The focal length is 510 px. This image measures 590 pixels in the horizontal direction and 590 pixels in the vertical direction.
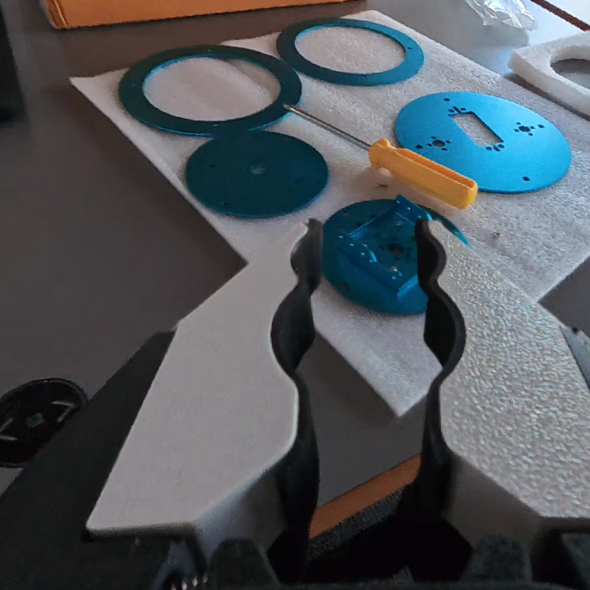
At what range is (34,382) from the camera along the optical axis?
22.0 cm

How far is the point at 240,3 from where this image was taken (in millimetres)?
454

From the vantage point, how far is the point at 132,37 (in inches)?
16.44

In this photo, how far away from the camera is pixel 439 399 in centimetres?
7.8

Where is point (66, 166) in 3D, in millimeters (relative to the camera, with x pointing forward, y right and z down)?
(309, -123, -74)

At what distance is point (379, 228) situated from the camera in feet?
0.87

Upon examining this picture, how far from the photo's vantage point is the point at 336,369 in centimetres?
21.9

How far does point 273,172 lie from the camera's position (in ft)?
0.98

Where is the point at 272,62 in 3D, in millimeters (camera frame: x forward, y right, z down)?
(382, -13, -175)

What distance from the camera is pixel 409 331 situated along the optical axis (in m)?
0.23

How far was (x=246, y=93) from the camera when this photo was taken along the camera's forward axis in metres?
0.36
